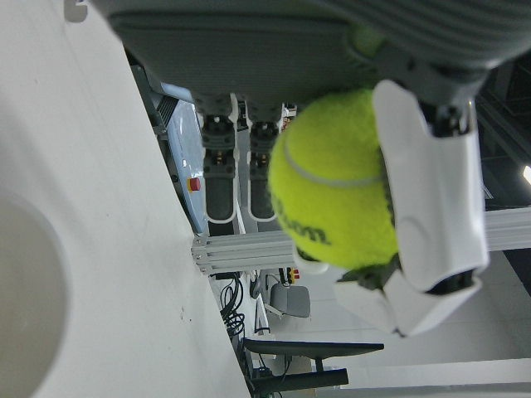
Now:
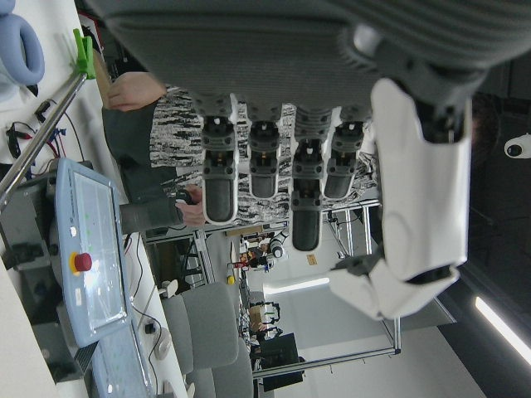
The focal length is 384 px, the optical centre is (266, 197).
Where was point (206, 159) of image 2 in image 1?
moved
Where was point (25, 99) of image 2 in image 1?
out of view
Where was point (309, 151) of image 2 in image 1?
moved
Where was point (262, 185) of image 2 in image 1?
moved
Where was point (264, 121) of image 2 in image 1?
on the gripper
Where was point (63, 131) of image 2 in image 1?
out of view
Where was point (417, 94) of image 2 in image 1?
on the gripper
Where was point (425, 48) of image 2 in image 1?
on the gripper
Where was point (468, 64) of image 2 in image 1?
on the gripper
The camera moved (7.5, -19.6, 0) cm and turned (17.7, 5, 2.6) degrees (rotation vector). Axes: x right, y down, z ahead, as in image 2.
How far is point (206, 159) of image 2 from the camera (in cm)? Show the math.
In image 1: it moved, so can't triangulate
Depth by eye: about 19.8 cm
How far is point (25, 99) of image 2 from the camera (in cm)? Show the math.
In image 1: out of view, so can't triangulate
Depth by eye: about 71.0 cm
